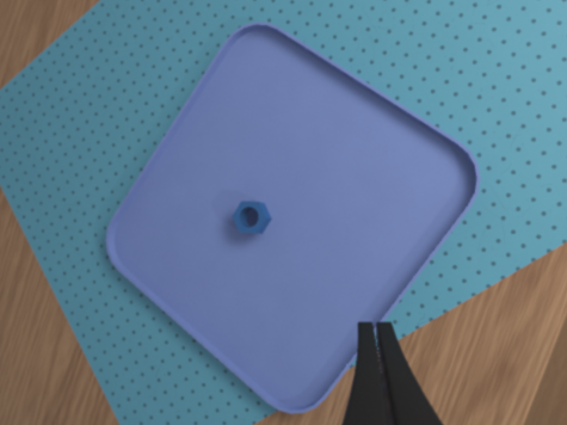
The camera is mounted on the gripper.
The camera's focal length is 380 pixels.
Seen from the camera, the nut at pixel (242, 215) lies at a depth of 31.7 centimeters.
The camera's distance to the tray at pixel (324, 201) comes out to 30.4 centimeters.
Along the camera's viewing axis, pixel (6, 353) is 39.9 centimeters out.
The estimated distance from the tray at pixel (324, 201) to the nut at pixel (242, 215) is 6.8 centimeters.
